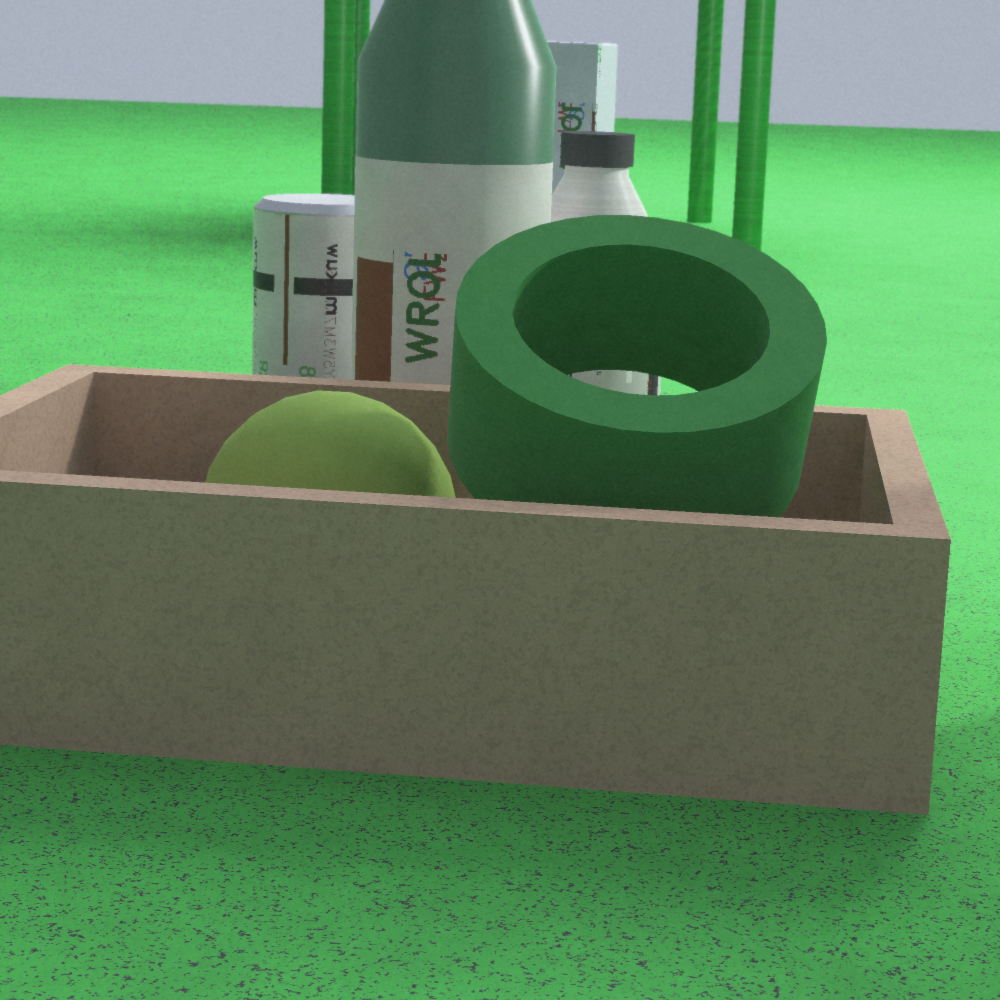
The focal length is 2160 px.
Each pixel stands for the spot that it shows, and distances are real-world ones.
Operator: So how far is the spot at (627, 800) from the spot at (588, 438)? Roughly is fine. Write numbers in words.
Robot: one hundred millimetres
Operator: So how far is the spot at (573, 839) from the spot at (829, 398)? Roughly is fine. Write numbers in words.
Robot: seven hundred twenty-three millimetres
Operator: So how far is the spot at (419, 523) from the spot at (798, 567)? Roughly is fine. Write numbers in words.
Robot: one hundred millimetres
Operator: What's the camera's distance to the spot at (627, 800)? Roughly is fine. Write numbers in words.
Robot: five hundred seventy-five millimetres
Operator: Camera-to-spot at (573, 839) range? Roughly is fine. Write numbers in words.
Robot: five hundred forty-six millimetres
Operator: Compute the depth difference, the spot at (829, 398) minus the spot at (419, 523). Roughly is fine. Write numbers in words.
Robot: six hundred sixty-one millimetres
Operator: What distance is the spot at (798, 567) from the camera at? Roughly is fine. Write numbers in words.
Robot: five hundred sixty-three millimetres
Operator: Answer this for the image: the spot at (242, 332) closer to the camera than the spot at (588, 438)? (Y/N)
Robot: N
